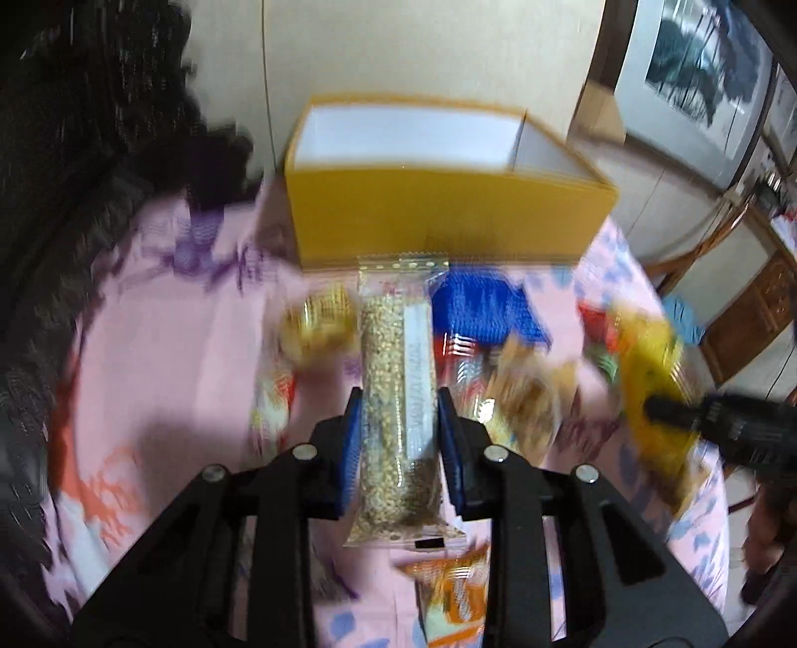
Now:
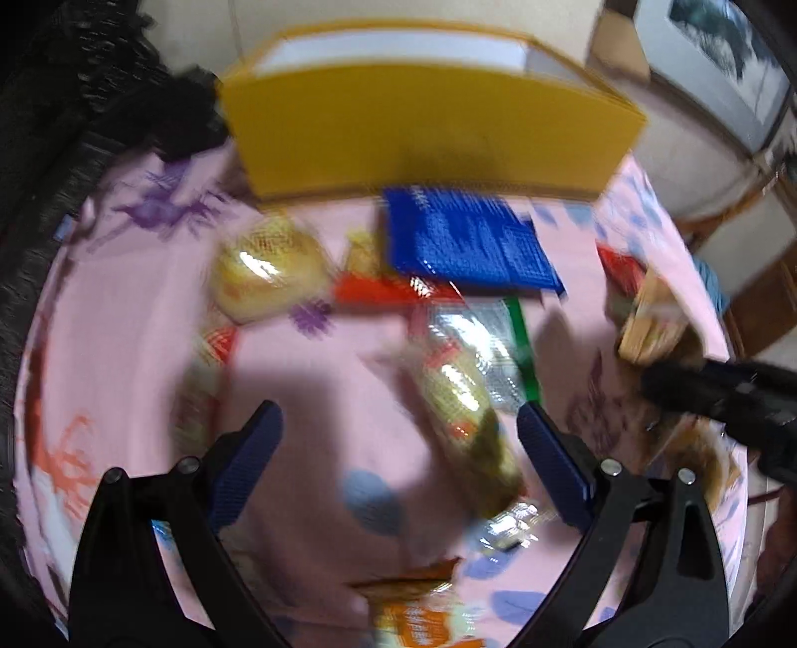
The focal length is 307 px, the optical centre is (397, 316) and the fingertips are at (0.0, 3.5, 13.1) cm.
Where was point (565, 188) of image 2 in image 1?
[551, 254]
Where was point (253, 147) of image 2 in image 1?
[304, 223]
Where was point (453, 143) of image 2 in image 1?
[464, 226]
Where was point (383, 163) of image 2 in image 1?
[408, 240]
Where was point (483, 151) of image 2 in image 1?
[488, 232]
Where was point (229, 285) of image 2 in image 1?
[295, 341]
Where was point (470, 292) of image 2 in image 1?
[481, 347]
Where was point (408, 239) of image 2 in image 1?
[438, 307]
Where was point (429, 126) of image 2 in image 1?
[448, 214]
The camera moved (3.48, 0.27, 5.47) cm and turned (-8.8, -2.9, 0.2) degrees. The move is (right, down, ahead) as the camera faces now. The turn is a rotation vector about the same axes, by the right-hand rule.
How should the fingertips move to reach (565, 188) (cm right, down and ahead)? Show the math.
Same point in image 1: (551, 254)
Lens distortion: too large to triangulate
Estimated depth ≈ 23.0 cm
Right of the camera ≈ 15.1 cm
Down from the camera ≈ -11.6 cm
Offset = (right, down, depth) - fingertips = (15.1, -11.6, 23.0) - (0.0, 3.5, 13.1) = (15.1, -15.1, 9.9) cm
Between the fingers? no
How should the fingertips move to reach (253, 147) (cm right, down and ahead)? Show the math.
Same point in image 1: (304, 223)
Lens distortion: too large to triangulate
Estimated depth ≈ 16.8 cm
Right of the camera ≈ -9.8 cm
Down from the camera ≈ -11.5 cm
Offset = (right, down, depth) - fingertips = (-9.8, -11.5, 16.8) - (0.0, 3.5, 13.1) = (-9.8, -15.0, 3.7) cm
Between the fingers? no
